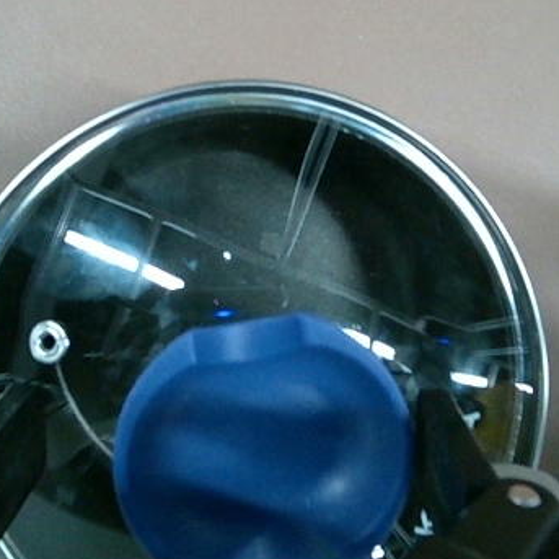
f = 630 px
distance left right from fingers to the blue knob @ 263,442 (inches)? Answer in a sentence.
=> Taken left-right from the claw, the blue knob @ 263,442 is located 0.3 inches to the right.
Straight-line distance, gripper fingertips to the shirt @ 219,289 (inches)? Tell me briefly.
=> I don't see the shirt anywhere in the frame.
